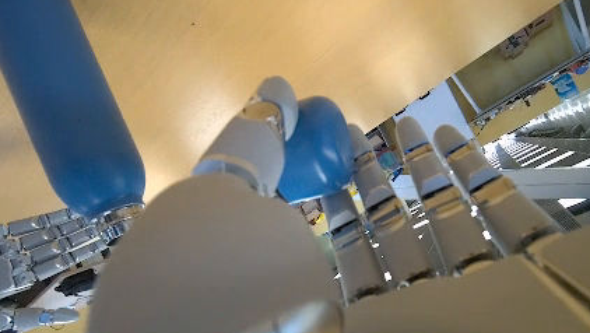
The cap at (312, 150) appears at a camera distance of 12.7 cm.
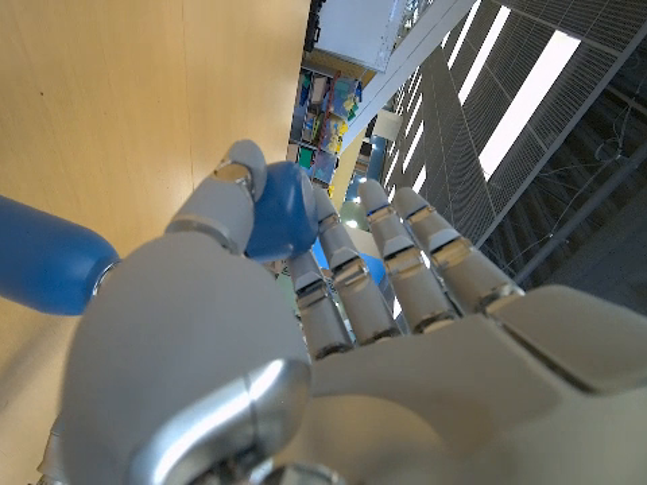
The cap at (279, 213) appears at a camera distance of 12.4 cm.
